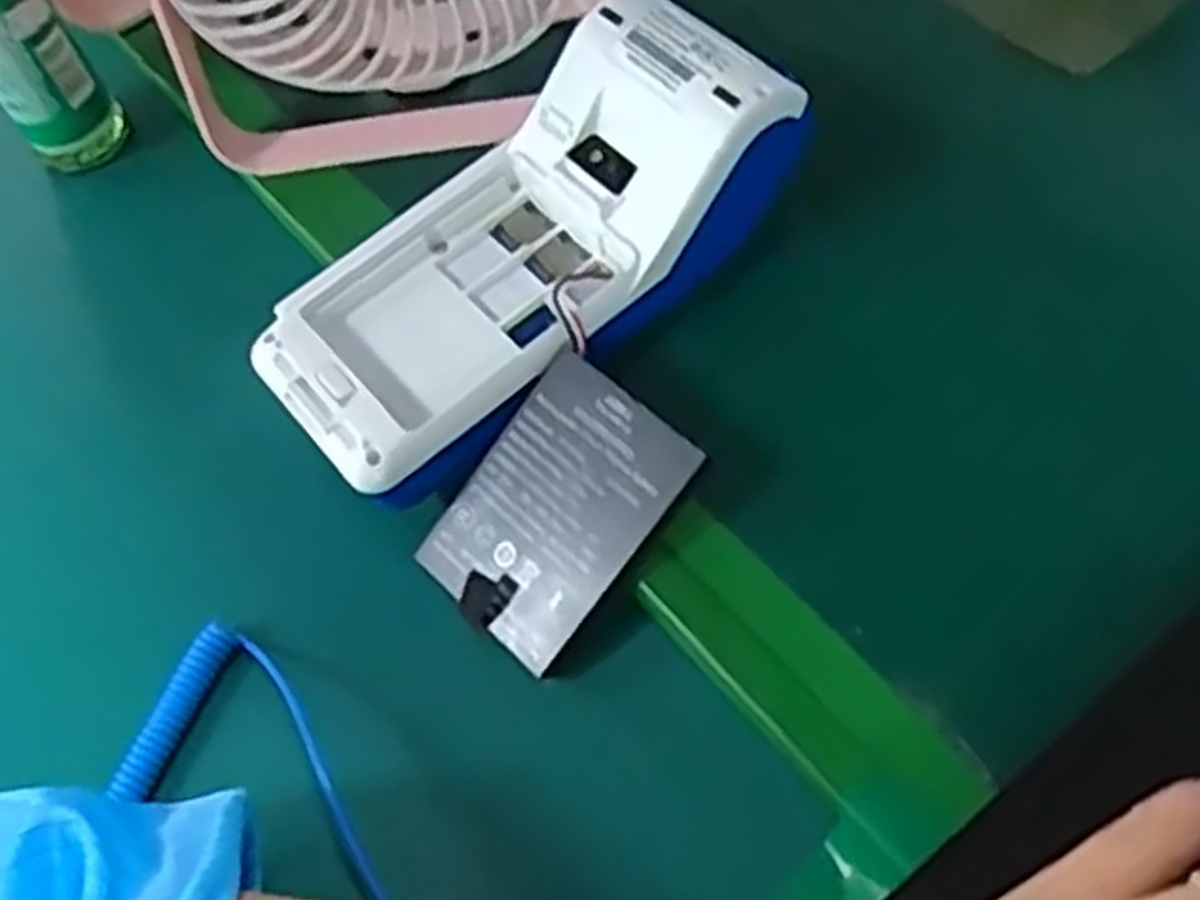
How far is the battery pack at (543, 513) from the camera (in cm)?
35.0
